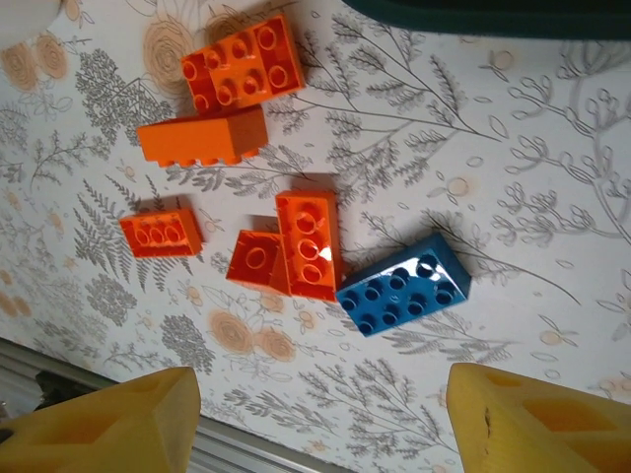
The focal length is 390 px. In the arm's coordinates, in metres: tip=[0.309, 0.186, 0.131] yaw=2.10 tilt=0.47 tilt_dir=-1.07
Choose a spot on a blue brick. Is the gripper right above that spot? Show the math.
Blue brick: pixel (404, 286)
Where the gripper would land: (427, 217)
Error right in the image ≈ -0.004 m
Error up in the image ≈ -0.029 m
Image right, in the arm's axes = (cos(yaw), sin(yaw)) = (cos(2.10), sin(2.10)) = (-0.505, 0.863)
Image up, in the arm's axes = (-sin(yaw), cos(yaw)) = (-0.863, -0.505)
Move = error right · image right + error up · image up = -0.004 · (-0.505, 0.863) + (-0.029) · (-0.863, -0.505) = (0.027, 0.011) m
Goal = tip + move = (0.309, 0.186) + (0.027, 0.011) = (0.336, 0.197) m
Distance to move = √(0.027² + 0.011²) = 0.029 m
Lined up (within 0.02 m)? 0.029 ≥ 0.02, so no
